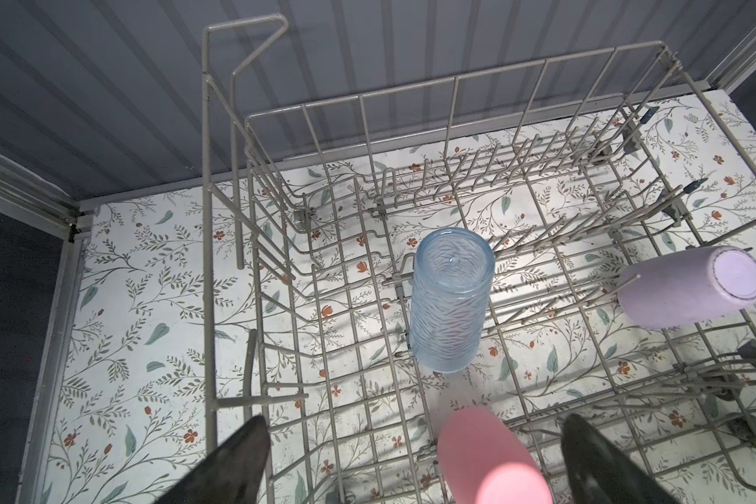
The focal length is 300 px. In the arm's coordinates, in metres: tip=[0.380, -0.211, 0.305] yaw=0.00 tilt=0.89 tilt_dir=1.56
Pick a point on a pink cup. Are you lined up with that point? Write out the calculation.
Pink cup: pixel (489, 468)
Going straight down, the gripper lands at: (410, 410)
Offset right in the image ≈ 0.057 m
Offset up in the image ≈ -0.034 m
Image right, in the arm's axes = (cos(yaw), sin(yaw)) = (cos(0.00), sin(0.00)) = (1.000, 0.000)
Image up, in the arm's axes = (-sin(yaw), cos(yaw)) = (0.000, 1.000)
Move = offset right × image right + offset up × image up = 0.057 × (1.000, 0.000) + (-0.034) × (0.000, 1.000) = (0.057, -0.034) m
Goal = tip + move = (0.380, -0.211) + (0.057, -0.034) = (0.437, -0.245) m
Distance to move = √(0.057² + (-0.034)²) = 0.066 m
Lined up (within 0.02 m)? 0.066 ≥ 0.02, so no
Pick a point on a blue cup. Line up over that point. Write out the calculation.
Blue cup: pixel (453, 258)
Going straight down, the gripper lands at: (410, 410)
Offset right in the image ≈ 0.034 m
Offset up in the image ≈ 0.109 m
Image right, in the arm's axes = (cos(yaw), sin(yaw)) = (cos(0.00), sin(0.00)) = (1.000, 0.000)
Image up, in the arm's axes = (-sin(yaw), cos(yaw)) = (0.000, 1.000)
Move = offset right × image right + offset up × image up = 0.034 × (1.000, 0.000) + 0.109 × (0.000, 1.000) = (0.034, 0.109) m
Goal = tip + move = (0.380, -0.211) + (0.034, 0.109) = (0.414, -0.102) m
Distance to move = √(0.034² + 0.109²) = 0.114 m
Already lined up (within 0.02 m)? 0.114 ≥ 0.02, so no
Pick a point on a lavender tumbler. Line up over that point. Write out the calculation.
Lavender tumbler: pixel (693, 286)
Going straight down, the gripper lands at: (410, 410)
Offset right in the image ≈ 0.269 m
Offset up in the image ≈ 0.102 m
Image right, in the arm's axes = (cos(yaw), sin(yaw)) = (cos(0.00), sin(0.00)) = (1.000, 0.000)
Image up, in the arm's axes = (-sin(yaw), cos(yaw)) = (0.000, 1.000)
Move = offset right × image right + offset up × image up = 0.269 × (1.000, 0.000) + 0.102 × (0.000, 1.000) = (0.269, 0.102) m
Goal = tip + move = (0.380, -0.211) + (0.269, 0.102) = (0.649, -0.109) m
Distance to move = √(0.269² + 0.102²) = 0.288 m
Already lined up (within 0.02 m)? 0.288 ≥ 0.02, so no
